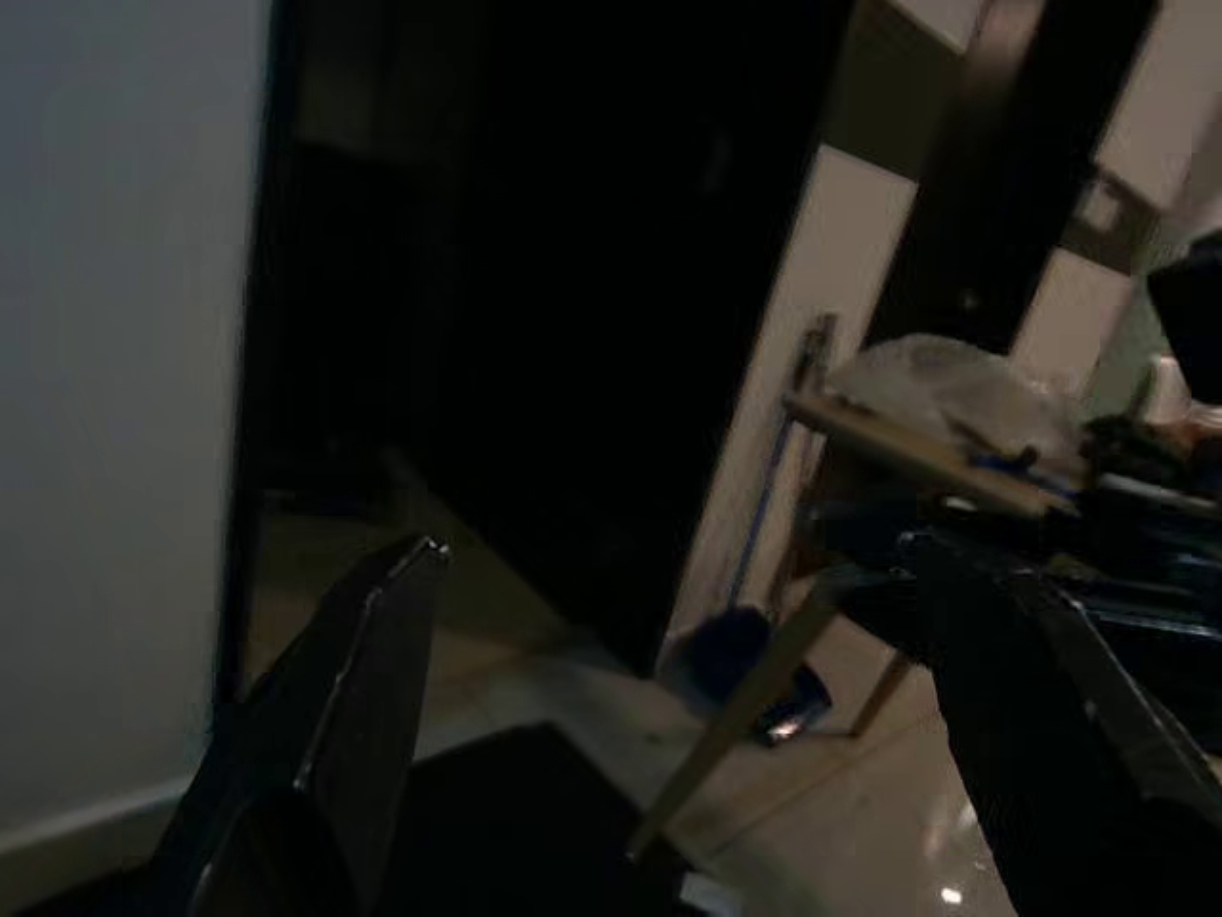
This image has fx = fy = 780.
### From end to end, how long is the pale plastic bag? No need to be exact.
Approx. 27 cm.

